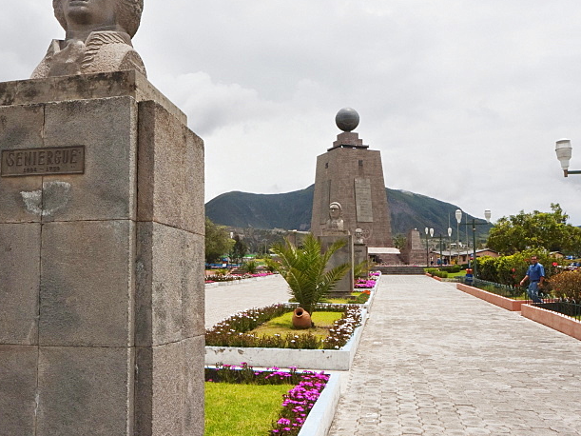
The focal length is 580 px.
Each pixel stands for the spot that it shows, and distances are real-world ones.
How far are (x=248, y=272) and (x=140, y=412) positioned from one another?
42482 mm

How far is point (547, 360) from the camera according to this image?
9610 millimetres

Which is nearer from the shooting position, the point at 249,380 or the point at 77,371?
the point at 77,371

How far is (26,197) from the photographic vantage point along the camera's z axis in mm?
3095

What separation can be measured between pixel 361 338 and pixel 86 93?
375 inches

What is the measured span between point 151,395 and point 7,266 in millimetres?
1079

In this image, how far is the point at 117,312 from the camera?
2945 mm

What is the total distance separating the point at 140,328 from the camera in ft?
9.83

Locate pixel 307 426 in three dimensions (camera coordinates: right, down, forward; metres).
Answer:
(0.14, 1.80, 4.96)

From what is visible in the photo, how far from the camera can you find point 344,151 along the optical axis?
53.0m

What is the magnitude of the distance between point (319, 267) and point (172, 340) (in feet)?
27.9

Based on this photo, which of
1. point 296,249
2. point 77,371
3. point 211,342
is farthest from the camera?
point 296,249

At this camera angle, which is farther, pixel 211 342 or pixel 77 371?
pixel 211 342

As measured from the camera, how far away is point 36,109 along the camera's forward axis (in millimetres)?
3151

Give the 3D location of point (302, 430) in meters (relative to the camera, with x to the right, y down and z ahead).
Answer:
(0.10, 1.79, 4.84)

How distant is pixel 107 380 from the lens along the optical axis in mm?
2930

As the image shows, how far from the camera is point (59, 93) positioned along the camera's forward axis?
3252 mm

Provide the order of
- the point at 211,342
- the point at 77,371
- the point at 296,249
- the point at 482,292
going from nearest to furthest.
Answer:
the point at 77,371, the point at 211,342, the point at 296,249, the point at 482,292

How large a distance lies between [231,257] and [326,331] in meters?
62.2

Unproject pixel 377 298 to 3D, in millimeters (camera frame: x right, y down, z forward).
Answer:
(3375, 3141, 22718)

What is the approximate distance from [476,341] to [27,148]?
33.8 feet

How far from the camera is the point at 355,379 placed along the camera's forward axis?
26.6 ft

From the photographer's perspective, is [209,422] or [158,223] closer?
[158,223]
